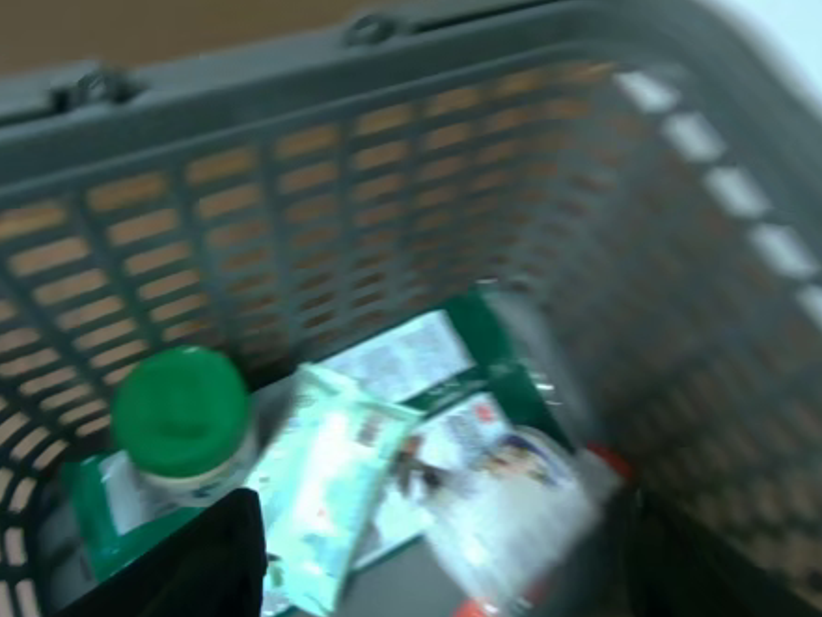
If you listed the objects in the order a Hebrew reader scans a line, which comes first, the pale green packet at <366, 425> or the lid? The pale green packet
Suppose the pale green packet at <366, 425> leans over sideways onto the lid. Which side of the pale green packet at <366, 425> should be propped, left or right, camera's view? Left
